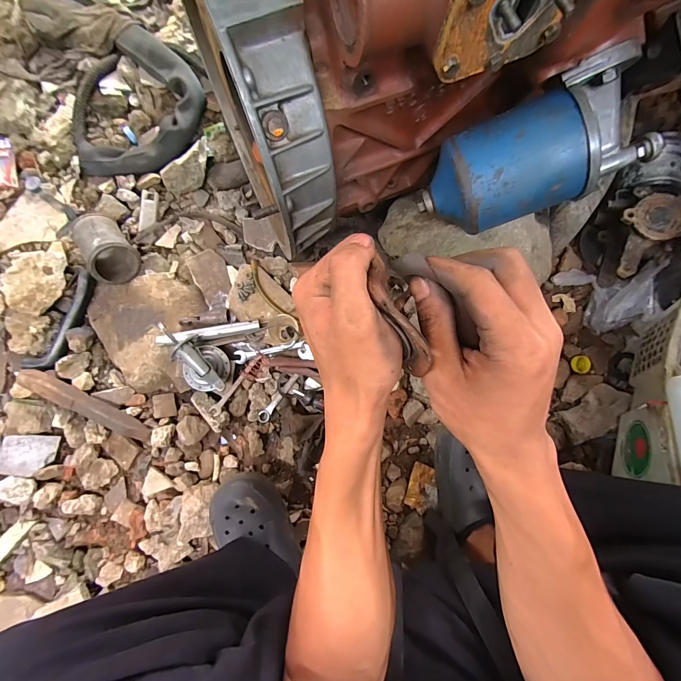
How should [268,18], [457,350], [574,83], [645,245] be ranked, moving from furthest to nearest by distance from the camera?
[645,245] → [574,83] → [268,18] → [457,350]

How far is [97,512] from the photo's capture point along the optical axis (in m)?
0.56

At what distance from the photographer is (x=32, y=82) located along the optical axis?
2.108ft

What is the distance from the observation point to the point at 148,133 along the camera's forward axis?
2.183ft

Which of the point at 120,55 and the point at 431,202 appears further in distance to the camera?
the point at 120,55

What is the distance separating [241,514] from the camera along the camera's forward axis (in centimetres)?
50.3

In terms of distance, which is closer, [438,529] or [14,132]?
[438,529]

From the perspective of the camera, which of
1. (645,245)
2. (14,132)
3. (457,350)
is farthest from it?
(14,132)

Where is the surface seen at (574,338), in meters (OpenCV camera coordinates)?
(0.428, -0.004, 0.629)

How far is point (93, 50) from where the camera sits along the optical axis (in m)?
0.64

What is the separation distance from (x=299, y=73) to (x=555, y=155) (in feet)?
0.81

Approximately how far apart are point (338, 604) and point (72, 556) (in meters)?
0.56

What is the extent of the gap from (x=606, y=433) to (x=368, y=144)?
1.858ft

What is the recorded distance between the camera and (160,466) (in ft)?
1.93

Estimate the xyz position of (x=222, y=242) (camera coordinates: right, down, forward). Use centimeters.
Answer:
(-22.6, -18.8, 65.7)

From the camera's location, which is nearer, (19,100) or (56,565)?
(56,565)

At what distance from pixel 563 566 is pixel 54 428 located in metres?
0.73

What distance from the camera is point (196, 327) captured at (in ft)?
2.03

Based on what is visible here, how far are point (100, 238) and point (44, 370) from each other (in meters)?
0.25

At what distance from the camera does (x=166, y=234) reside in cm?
65.3

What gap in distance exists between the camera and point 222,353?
603mm

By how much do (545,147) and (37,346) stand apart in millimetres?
793

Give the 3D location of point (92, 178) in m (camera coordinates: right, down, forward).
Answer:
(-0.471, -0.309, 0.653)
